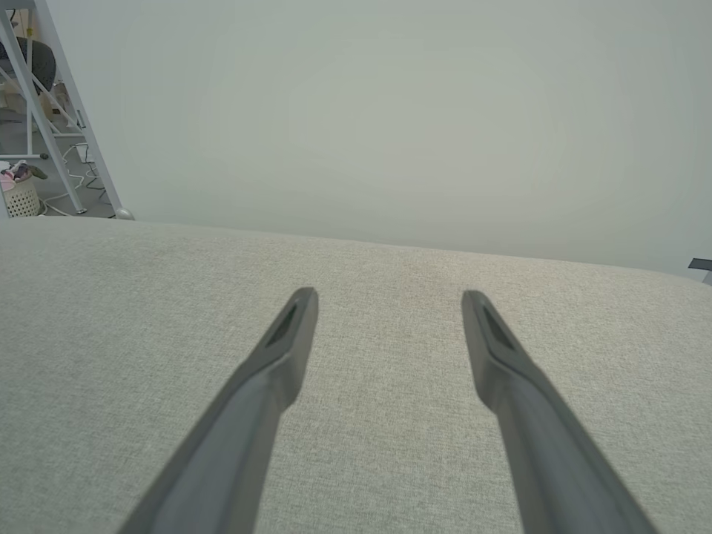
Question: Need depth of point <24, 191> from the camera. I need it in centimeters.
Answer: roughly 130.8 centimeters

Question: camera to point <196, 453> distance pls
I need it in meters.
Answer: roughly 0.062 meters

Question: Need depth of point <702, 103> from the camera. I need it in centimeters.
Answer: roughly 44.4 centimeters

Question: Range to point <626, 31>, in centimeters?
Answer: roughly 42.6 centimeters

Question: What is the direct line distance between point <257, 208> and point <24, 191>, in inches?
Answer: roughly 45.2 inches

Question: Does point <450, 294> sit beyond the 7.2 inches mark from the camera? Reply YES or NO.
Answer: YES

